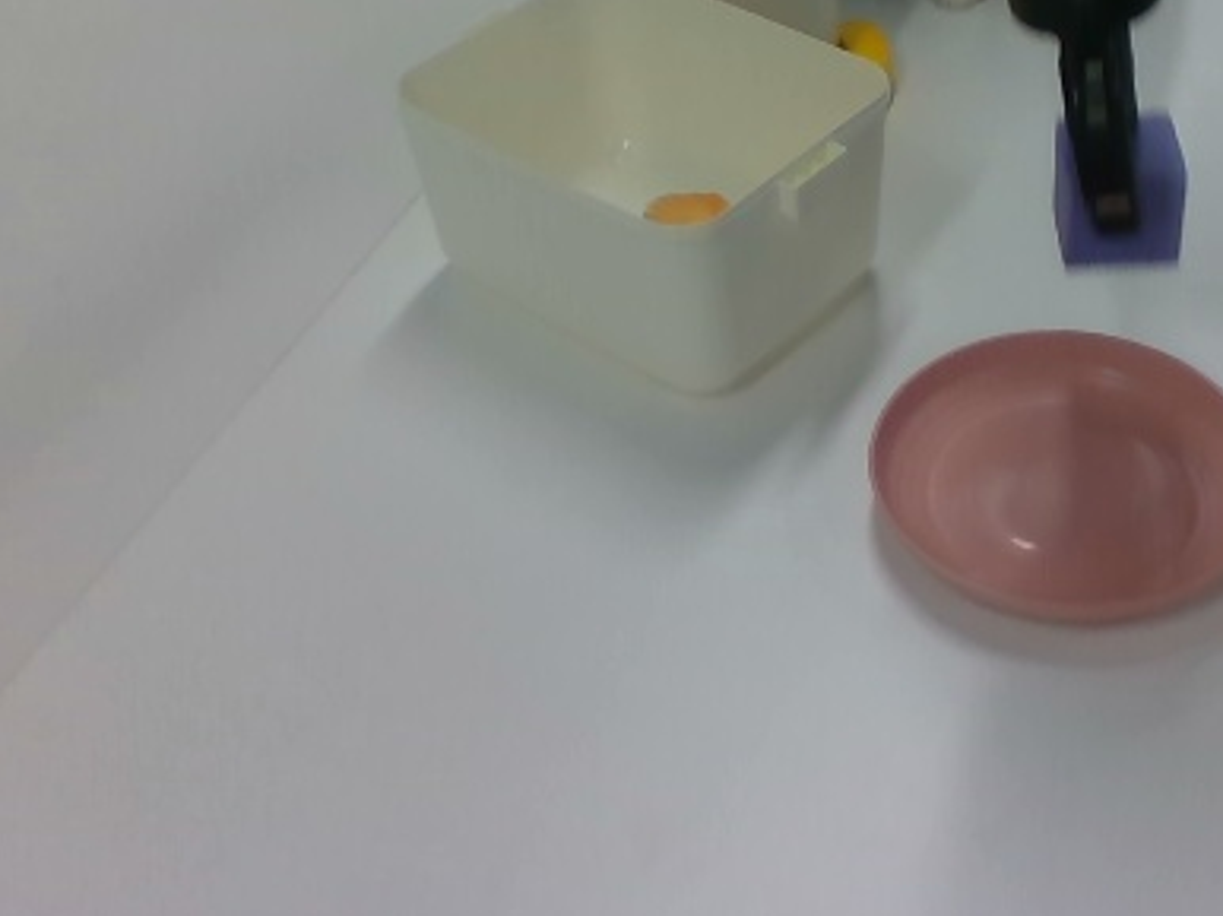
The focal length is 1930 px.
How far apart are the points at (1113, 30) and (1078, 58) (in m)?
0.021
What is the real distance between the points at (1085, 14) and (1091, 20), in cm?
0.5
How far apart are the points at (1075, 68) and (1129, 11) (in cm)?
3.7
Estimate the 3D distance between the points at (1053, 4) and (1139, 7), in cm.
4.1
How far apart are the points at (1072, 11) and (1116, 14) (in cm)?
2.1
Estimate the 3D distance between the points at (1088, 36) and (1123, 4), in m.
0.022
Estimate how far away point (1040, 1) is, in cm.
89.4
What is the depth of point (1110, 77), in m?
0.906
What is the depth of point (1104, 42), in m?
0.899
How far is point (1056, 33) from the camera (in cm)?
90.1
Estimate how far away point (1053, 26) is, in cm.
89.9
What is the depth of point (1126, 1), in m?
0.890
